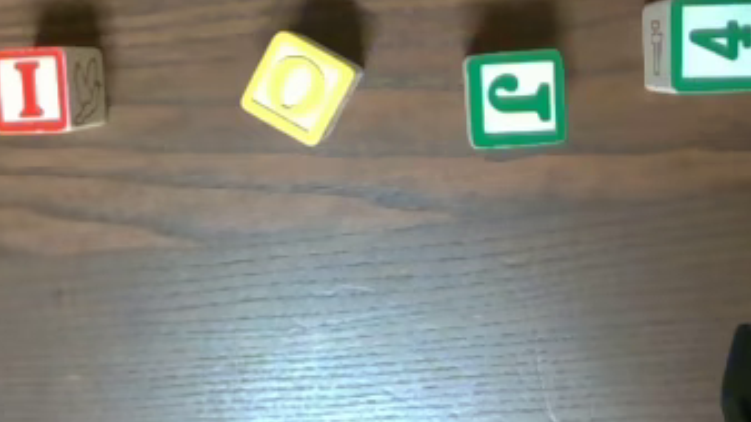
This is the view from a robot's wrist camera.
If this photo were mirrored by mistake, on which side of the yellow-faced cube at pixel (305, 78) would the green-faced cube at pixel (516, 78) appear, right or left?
left
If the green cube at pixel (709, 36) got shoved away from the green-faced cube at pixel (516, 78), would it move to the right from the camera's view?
yes
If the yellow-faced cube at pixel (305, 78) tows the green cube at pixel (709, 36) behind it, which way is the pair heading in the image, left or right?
left
